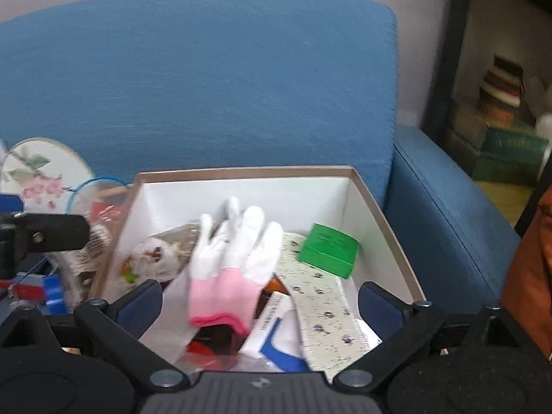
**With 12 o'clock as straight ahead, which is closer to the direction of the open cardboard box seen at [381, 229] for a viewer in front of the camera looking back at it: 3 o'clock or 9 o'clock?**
9 o'clock

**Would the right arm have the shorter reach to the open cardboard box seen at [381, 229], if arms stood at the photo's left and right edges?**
yes

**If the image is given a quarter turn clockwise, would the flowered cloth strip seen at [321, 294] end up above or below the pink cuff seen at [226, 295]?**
below

